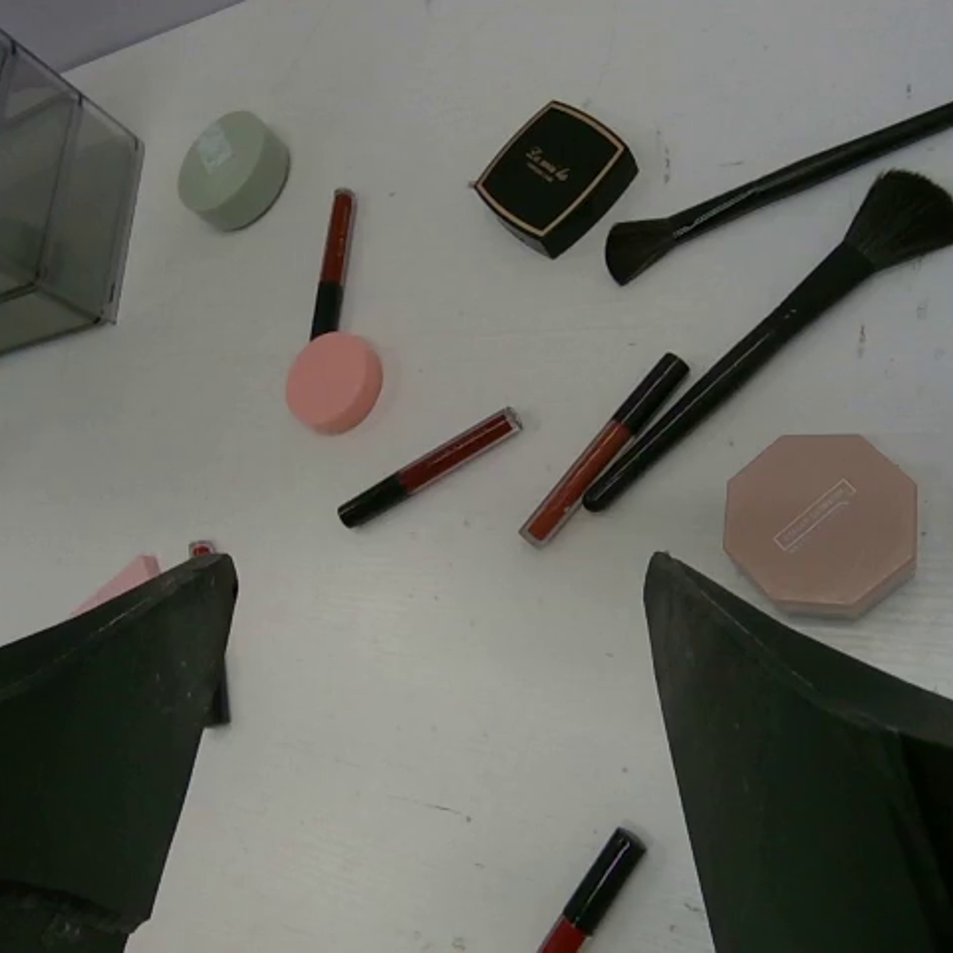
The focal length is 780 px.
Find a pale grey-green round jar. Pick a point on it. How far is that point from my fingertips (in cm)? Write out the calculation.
Where the fingertips would meet: at (438, 574), depth ~ 14.9 cm
Pale grey-green round jar: at (233, 169), depth ~ 50.2 cm
Ahead = object depth - fingertip depth = 50.2 - 14.9 = 35.3 cm
Right of the fingertips ~ -14.8 cm
Down from the fingertips ~ -22.3 cm
Distance = sqrt(ahead**2 + right**2 + down**2) = sqrt(35.3**2 + (-14.8)**2 + (-22.3)**2) = 44.3 cm
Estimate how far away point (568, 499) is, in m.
0.344
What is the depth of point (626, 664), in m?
0.319
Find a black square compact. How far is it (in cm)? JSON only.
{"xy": [554, 177], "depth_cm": 38.7}
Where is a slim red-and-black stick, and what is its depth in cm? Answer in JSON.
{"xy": [330, 259], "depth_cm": 46.0}
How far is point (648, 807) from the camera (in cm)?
29.9
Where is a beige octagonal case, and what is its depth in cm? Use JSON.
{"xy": [820, 523], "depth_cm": 27.4}
